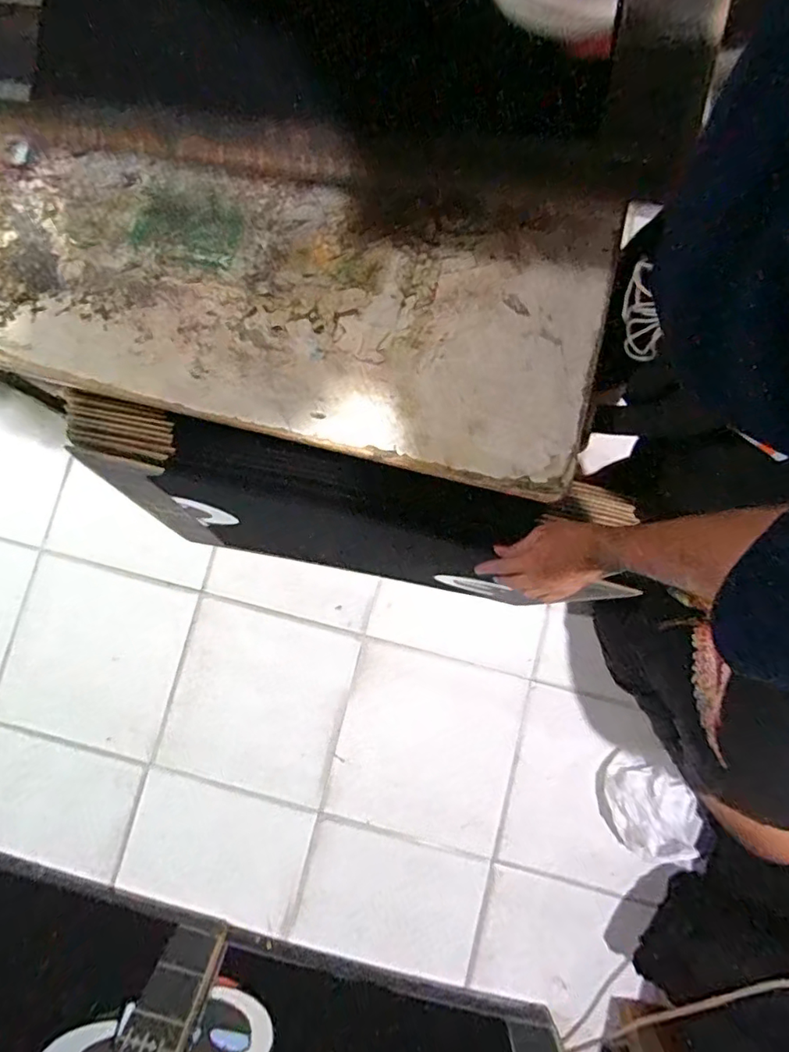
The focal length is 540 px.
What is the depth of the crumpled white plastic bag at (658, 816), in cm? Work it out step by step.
Opposite edges: (643, 759), (644, 861)
True span: about 21.6 cm
Span in pixels = sqrt((644 - 643)^2 + (861 - 759)^2) = 102 px
Distance = focal length * true span / span in pixels = 540 * 21.6 / 102 = 114.4 cm
